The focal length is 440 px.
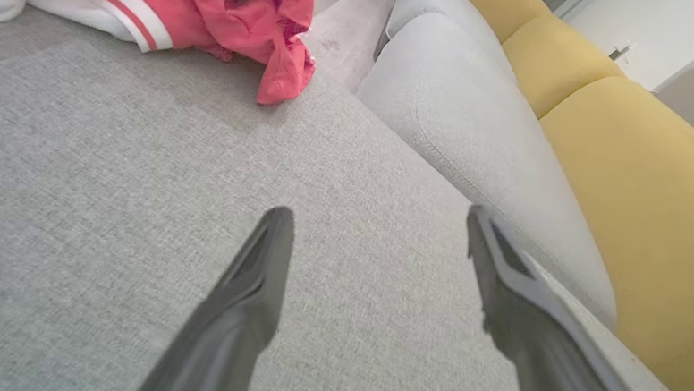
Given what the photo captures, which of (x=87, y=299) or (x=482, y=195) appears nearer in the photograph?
(x=87, y=299)

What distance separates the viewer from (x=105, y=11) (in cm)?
22.5

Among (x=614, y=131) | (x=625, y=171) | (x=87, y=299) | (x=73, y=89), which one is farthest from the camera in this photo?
(x=614, y=131)

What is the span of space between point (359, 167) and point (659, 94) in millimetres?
1897

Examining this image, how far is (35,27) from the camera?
0.209 m

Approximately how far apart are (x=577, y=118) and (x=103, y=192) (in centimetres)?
156.3

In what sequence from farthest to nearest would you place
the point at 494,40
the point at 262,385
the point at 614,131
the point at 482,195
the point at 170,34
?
the point at 494,40 > the point at 614,131 > the point at 482,195 > the point at 170,34 > the point at 262,385

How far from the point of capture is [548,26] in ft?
7.275

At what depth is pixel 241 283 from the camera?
0.083m

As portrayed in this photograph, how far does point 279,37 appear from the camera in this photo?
0.853 ft

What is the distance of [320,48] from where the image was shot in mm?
1466

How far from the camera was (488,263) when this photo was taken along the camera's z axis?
3.46 inches

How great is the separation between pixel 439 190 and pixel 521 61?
2.030 meters

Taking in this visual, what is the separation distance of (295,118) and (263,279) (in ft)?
0.780

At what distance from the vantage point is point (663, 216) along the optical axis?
2.921ft

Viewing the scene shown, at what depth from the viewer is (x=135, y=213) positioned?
0.185m

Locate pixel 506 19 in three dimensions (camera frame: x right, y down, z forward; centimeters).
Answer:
(98.1, -108.1, 258.0)

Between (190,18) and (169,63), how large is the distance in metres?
0.029

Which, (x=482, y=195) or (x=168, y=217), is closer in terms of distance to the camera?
(x=168, y=217)

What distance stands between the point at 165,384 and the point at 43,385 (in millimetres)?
102

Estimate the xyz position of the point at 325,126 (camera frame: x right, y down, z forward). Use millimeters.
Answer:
(-16, -52, 332)

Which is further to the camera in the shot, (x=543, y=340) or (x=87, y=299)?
(x=87, y=299)

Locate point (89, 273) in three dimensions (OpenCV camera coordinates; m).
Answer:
(-0.091, 0.028, 0.161)
